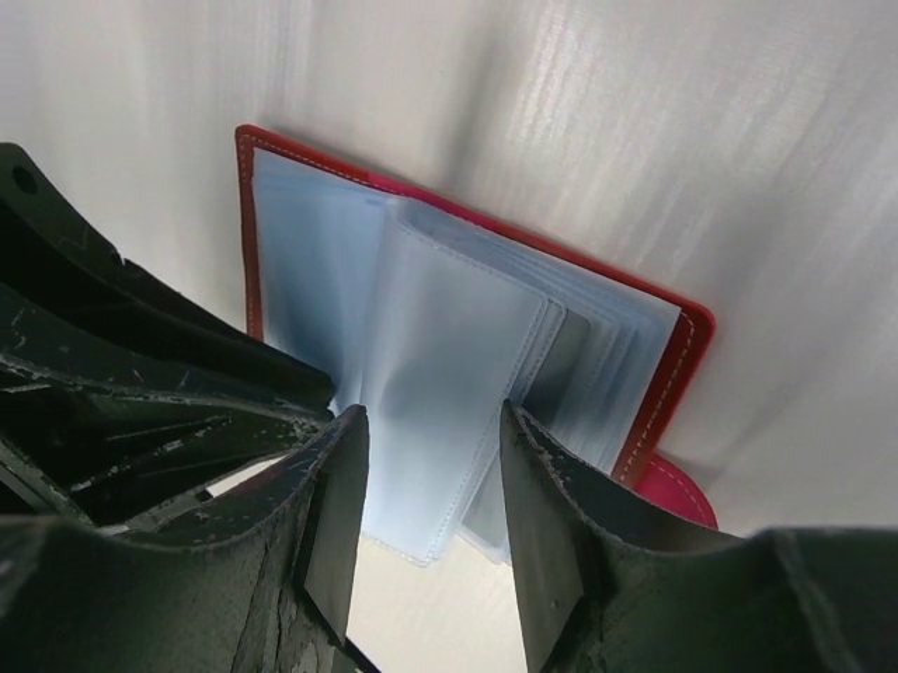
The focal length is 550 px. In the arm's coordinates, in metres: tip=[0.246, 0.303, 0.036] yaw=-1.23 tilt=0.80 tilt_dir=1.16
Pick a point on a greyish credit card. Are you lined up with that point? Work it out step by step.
Greyish credit card: pixel (568, 368)
Spot straight below the gripper: (459, 400)
Error right in the image ≈ 0.030 m
Error up in the image ≈ 0.017 m
Image right, in the arm's axes = (cos(yaw), sin(yaw)) = (cos(-1.23), sin(-1.23)) = (0.334, -0.942)
Image up, in the arm's axes = (-sin(yaw), cos(yaw)) = (0.942, 0.334)
Move = error right × image right + error up × image up = 0.030 × (0.334, -0.942) + 0.017 × (0.942, 0.334) = (0.026, -0.023) m
New position = tip + move = (0.246, 0.303) + (0.026, -0.023) = (0.272, 0.280) m
Length of the move = √(0.026² + (-0.023)²) = 0.035 m
Lined up (within 0.02 m)? 0.035 ≥ 0.02, so no
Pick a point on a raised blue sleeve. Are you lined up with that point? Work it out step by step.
Raised blue sleeve: pixel (442, 380)
Spot straight below the gripper: (459, 400)
Error right in the image ≈ -0.006 m
Error up in the image ≈ 0.005 m
Image right, in the arm's axes = (cos(yaw), sin(yaw)) = (cos(-1.23), sin(-1.23)) = (0.334, -0.942)
Image up, in the arm's axes = (-sin(yaw), cos(yaw)) = (0.942, 0.334)
Move = error right × image right + error up × image up = -0.006 × (0.334, -0.942) + 0.005 × (0.942, 0.334) = (0.003, 0.007) m
New position = tip + move = (0.246, 0.303) + (0.003, 0.007) = (0.249, 0.310) m
Length of the move = √(0.003² + 0.007²) = 0.008 m
Lined up (within 0.02 m)? 0.008 < 0.02, so yes
